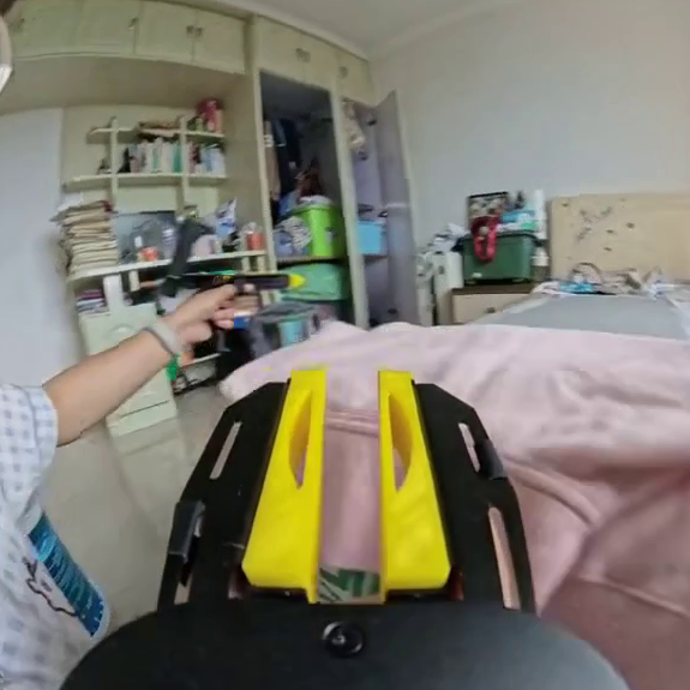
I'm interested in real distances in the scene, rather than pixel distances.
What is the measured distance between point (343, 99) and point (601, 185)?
95.07 inches

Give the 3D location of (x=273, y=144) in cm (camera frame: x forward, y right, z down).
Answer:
(244.0, -58.1, -163.4)

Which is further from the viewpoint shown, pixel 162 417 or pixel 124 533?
pixel 162 417

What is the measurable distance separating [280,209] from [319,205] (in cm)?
36.4

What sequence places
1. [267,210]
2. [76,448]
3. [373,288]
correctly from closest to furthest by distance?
[76,448], [267,210], [373,288]

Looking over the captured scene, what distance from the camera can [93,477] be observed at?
4.461ft

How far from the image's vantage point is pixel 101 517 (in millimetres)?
1048

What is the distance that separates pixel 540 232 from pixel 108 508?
316.7 cm

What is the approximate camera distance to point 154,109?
224.8cm

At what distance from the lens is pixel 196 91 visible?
2.253 meters

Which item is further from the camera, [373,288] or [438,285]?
[373,288]

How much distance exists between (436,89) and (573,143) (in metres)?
1.382

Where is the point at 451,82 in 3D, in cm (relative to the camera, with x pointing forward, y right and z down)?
(250.9, 97.2, -246.8)

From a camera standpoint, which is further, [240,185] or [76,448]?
[240,185]

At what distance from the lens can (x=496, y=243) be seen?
231.6 centimetres

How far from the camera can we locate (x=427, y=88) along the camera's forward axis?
267.7 centimetres

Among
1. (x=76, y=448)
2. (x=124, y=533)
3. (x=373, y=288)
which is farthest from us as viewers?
(x=373, y=288)

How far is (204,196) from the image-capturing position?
2.641m

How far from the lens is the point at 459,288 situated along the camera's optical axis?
2.504 meters

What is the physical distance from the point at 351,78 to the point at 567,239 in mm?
2571

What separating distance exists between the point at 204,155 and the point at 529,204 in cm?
269.6

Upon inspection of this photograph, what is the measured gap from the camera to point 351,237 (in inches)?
112.45

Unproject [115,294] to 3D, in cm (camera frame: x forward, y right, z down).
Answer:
(178.2, -141.0, -33.8)
